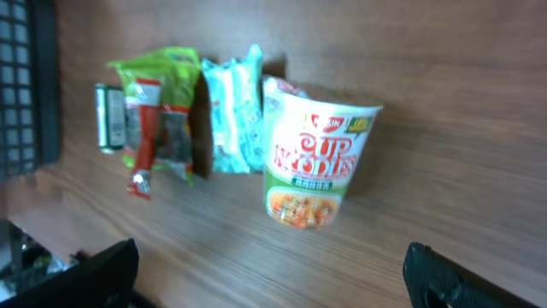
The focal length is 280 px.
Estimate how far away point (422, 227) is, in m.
0.242
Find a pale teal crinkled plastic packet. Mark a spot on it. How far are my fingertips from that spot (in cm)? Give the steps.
Where the fingertips would meet: at (270, 255), depth ~ 9.5 cm
Pale teal crinkled plastic packet: at (232, 77), depth ~ 28.3 cm
Forward = object depth - fingertip depth = 28.3 - 9.5 = 18.8 cm
Right of the fingertips ~ -3.9 cm
Down from the fingertips ~ -11.2 cm
Distance = sqrt(forward**2 + right**2 + down**2) = sqrt(18.8**2 + (-3.9)**2 + (-11.2)**2) = 22.2 cm
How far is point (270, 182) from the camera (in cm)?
23.1
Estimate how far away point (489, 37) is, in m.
0.204
